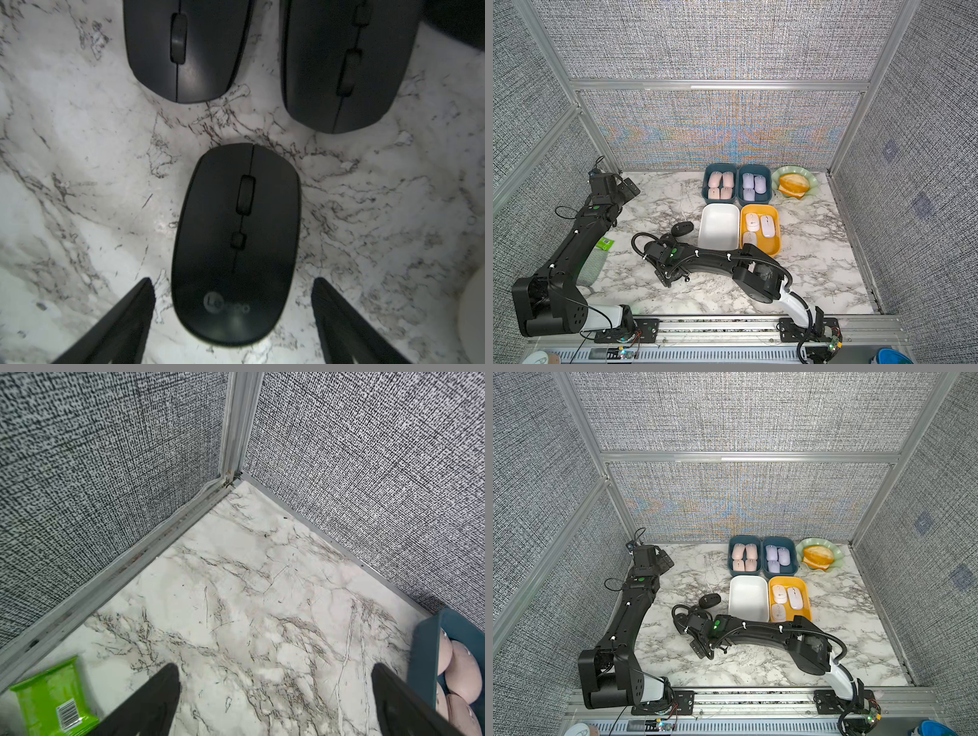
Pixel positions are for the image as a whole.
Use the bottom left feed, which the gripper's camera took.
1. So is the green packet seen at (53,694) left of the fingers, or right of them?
left
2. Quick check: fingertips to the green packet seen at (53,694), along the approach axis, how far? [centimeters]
6.6
